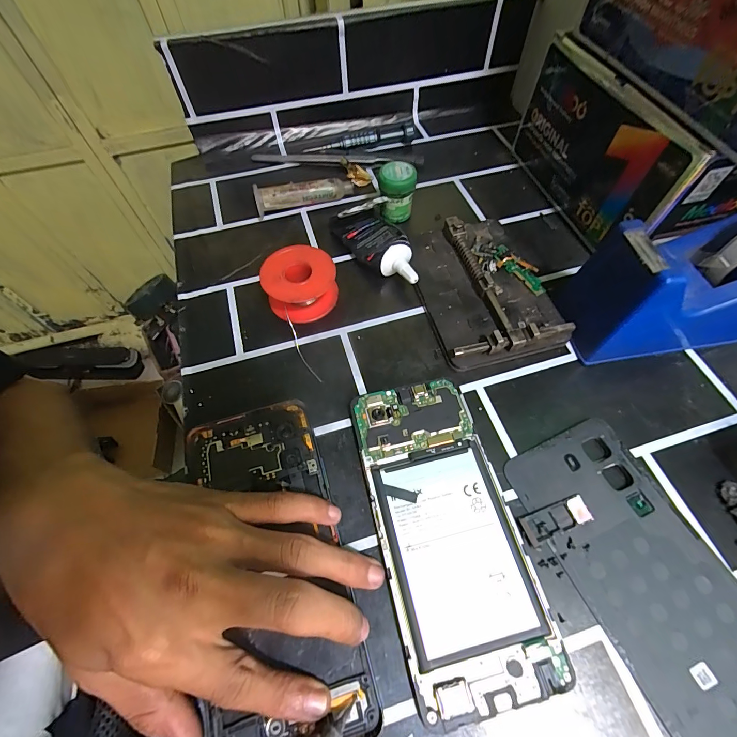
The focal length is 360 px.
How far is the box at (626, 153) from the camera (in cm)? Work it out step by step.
Endpoints: (546, 51), (701, 175)
True size ≈ 15.7 cm
Size in pixels = sqrt((701 - 546)^2 + (175 - 51)^2) = 198 px
Distance from the camera = focal length * true size / size in pixels = 360 * 15.7 / 198 = 28.5 cm
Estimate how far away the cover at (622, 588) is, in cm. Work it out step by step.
Endpoints: (532, 449), (736, 736)
True size ≈ 18.1 cm
Size in pixels = sqrt((736 - 532)^2 + (736 - 449)^2) = 352 px
Distance from the camera = focal length * true size / size in pixels = 360 * 18.1 / 352 = 18.5 cm
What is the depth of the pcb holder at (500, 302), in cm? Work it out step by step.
Endpoints: (451, 216), (512, 360)
True size ≈ 11.8 cm
Size in pixels = sqrt((512 - 451)^2 + (360 - 216)^2) = 156 px
Distance from the camera = focal length * true size / size in pixels = 360 * 11.8 / 156 = 27.2 cm
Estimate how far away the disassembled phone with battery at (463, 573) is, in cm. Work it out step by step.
Endpoints: (411, 385), (500, 714)
True size ≈ 18.8 cm
Size in pixels = sqrt((500 - 411)^2 + (714 - 385)^2) = 341 px
Distance from the camera = focal length * true size / size in pixels = 360 * 18.8 / 341 = 19.8 cm
